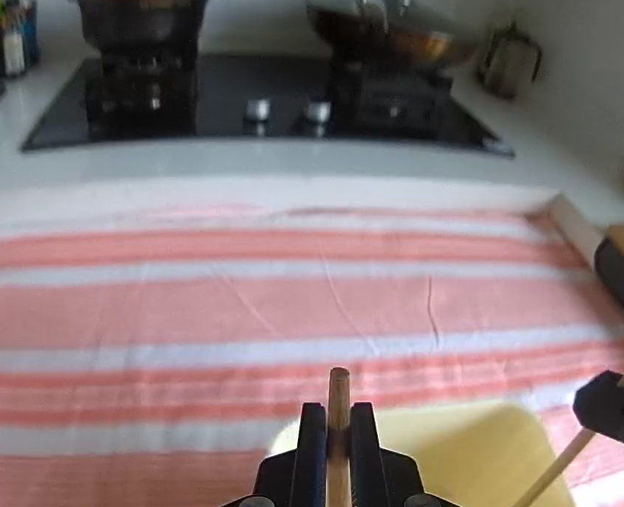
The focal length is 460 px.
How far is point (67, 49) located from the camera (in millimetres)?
849

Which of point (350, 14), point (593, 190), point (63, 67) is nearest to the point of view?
point (350, 14)

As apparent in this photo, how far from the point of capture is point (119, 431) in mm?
318

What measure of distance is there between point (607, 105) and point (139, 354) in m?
0.93

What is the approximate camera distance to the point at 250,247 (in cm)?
51.0

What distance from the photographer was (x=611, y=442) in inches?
14.16

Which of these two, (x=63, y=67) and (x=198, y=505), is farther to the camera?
(x=63, y=67)

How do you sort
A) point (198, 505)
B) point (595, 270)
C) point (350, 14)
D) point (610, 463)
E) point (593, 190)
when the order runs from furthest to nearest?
1. point (593, 190)
2. point (350, 14)
3. point (595, 270)
4. point (610, 463)
5. point (198, 505)

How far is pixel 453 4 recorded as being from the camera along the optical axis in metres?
0.98

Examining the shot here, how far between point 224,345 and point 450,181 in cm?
37.9

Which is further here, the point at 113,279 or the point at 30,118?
the point at 30,118

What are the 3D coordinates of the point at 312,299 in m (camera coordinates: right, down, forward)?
(0.000, 0.046, 0.463)

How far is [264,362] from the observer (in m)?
0.40

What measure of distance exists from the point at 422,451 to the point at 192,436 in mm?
180

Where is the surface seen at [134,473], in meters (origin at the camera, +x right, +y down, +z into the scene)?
(-0.134, 0.159, 0.293)

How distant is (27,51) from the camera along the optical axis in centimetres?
75.3

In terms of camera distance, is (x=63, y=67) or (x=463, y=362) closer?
(x=463, y=362)

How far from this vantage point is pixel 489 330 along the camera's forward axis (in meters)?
0.46

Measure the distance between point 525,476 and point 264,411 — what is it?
0.690 feet

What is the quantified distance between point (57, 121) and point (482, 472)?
2.245 feet

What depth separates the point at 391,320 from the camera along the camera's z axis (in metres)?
0.46

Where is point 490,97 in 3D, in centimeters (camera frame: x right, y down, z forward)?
(41.7, -38.1, 99.2)

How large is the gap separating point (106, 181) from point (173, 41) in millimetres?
305
